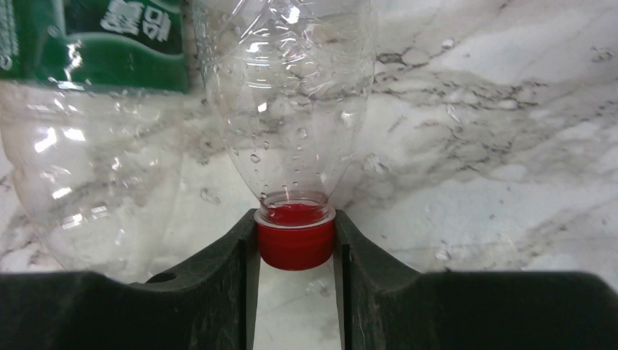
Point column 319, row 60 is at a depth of 0.141 m.
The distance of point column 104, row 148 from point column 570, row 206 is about 0.231 m.
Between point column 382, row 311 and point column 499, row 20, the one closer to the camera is point column 382, row 311.
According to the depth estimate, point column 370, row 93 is 0.143 m from the camera.
